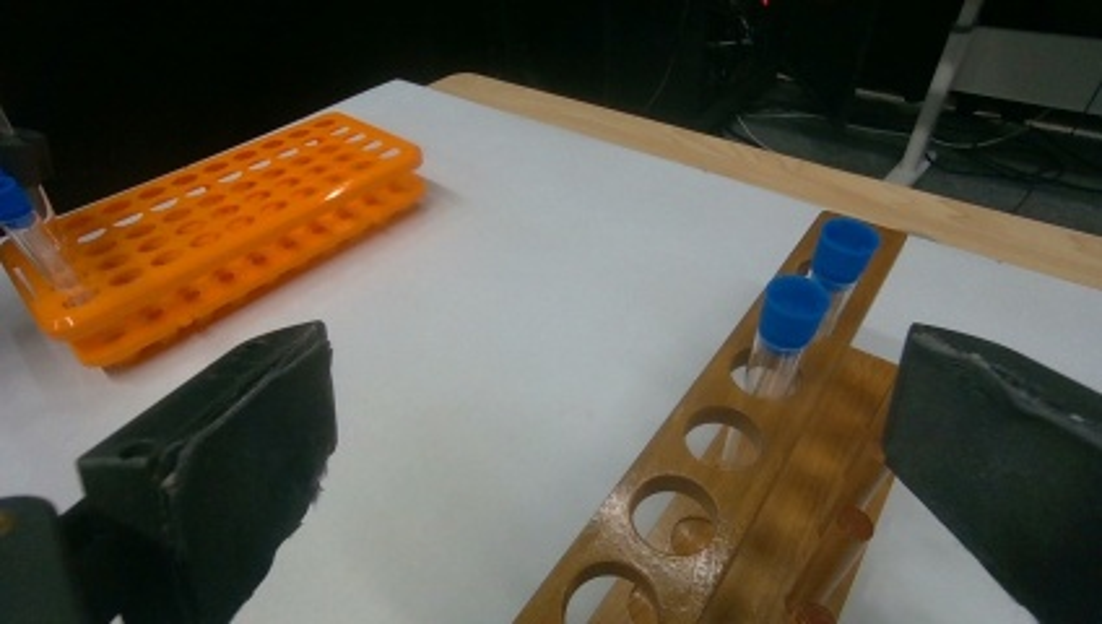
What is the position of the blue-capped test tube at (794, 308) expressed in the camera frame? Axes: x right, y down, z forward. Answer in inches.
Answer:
2.5, 0.0, 5.8
